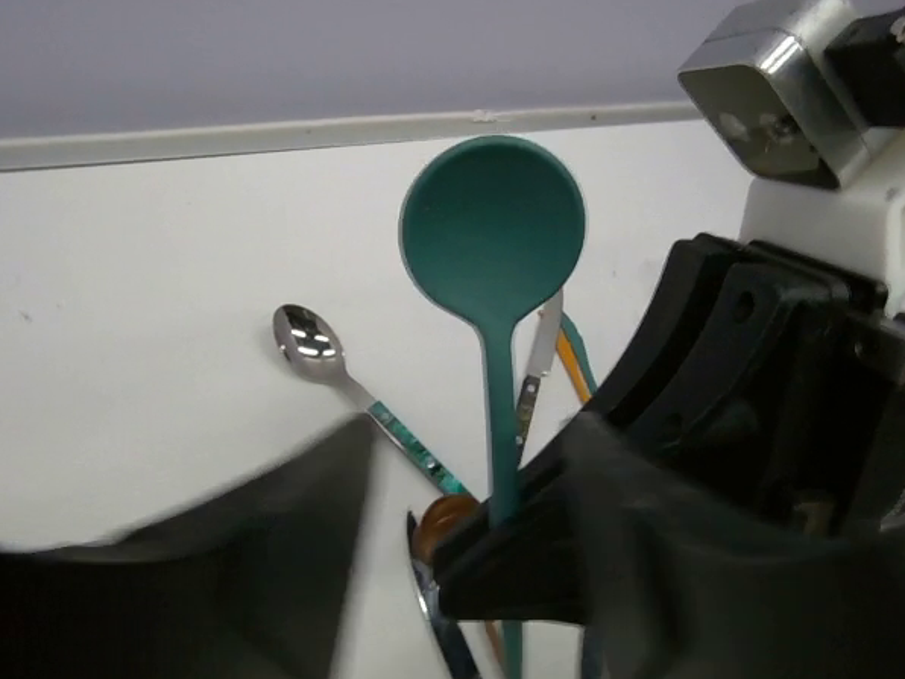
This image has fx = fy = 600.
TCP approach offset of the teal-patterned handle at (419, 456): 12.4cm
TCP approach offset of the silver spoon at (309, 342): 19.1cm
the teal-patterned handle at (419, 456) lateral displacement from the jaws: 4.3cm left
